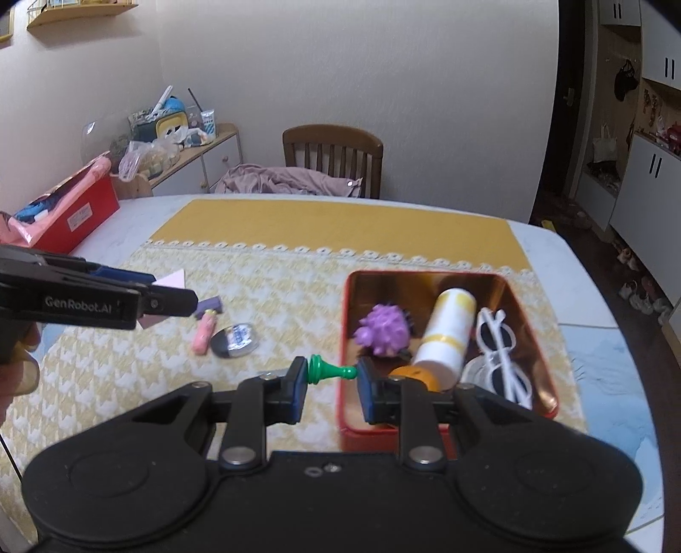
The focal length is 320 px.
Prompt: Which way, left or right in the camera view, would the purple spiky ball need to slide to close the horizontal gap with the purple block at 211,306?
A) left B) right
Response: A

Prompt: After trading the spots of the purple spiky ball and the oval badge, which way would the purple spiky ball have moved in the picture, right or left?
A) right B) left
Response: B

